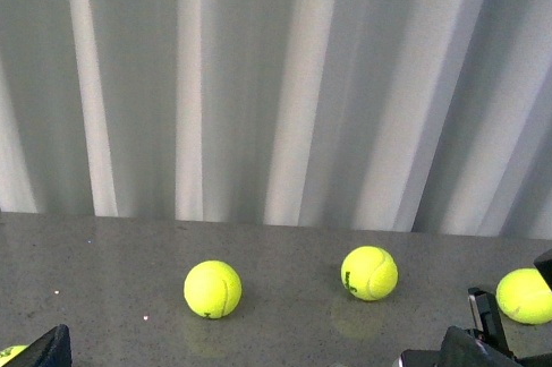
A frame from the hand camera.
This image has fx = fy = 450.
remaining stroke from the gripper tips to the fuzzy yellow-green tennis ball at column 212, row 288 (inches):
13
